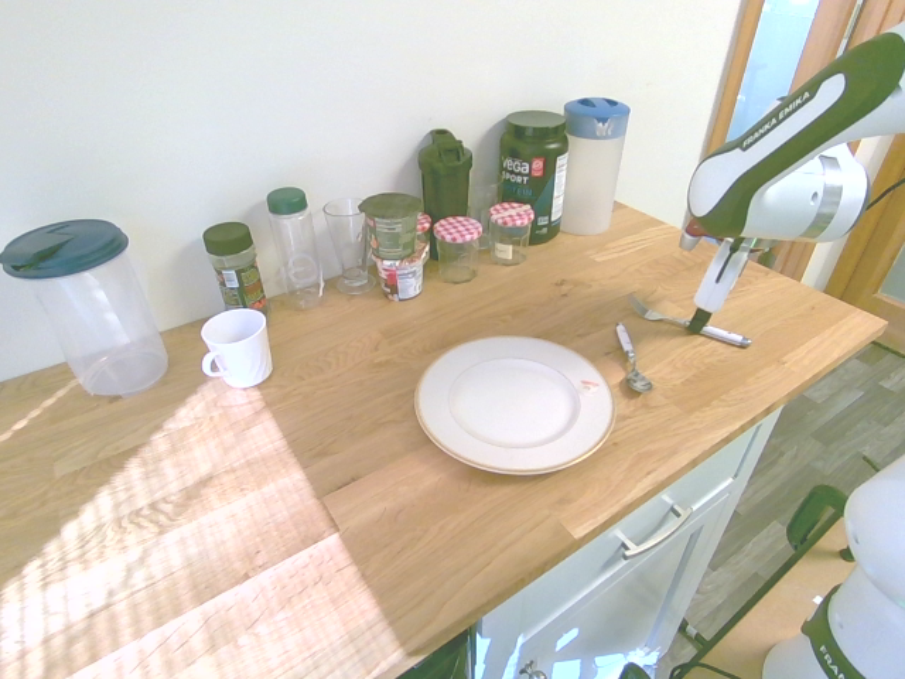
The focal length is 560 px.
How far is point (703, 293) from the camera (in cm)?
72.3
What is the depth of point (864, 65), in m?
0.431
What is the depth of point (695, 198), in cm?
61.7
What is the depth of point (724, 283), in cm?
70.3
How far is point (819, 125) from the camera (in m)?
0.468
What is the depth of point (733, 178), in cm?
56.6
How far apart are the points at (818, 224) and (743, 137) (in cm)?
12.7
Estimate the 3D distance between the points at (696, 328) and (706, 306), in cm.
13.3
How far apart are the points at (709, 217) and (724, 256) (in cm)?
12.5
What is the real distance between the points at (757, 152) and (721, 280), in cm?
20.3
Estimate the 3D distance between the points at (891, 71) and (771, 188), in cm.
15.6
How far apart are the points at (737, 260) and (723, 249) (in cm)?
2.6
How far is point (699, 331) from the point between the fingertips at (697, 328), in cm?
1.4
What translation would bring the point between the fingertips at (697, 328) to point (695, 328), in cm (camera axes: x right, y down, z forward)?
-0.9, 0.0, -1.1
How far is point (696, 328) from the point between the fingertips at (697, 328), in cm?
1.5
